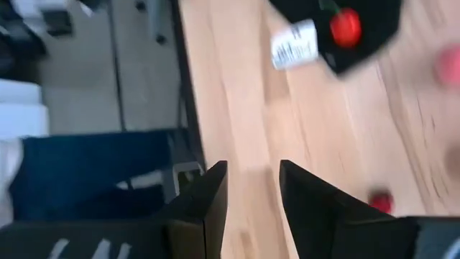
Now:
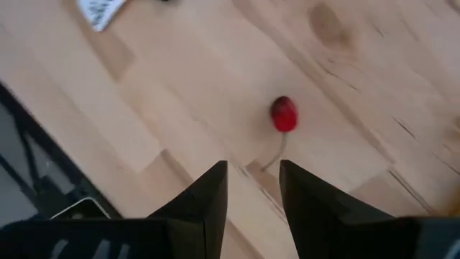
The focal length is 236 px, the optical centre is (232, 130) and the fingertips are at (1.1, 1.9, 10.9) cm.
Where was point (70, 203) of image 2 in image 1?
[186, 160]
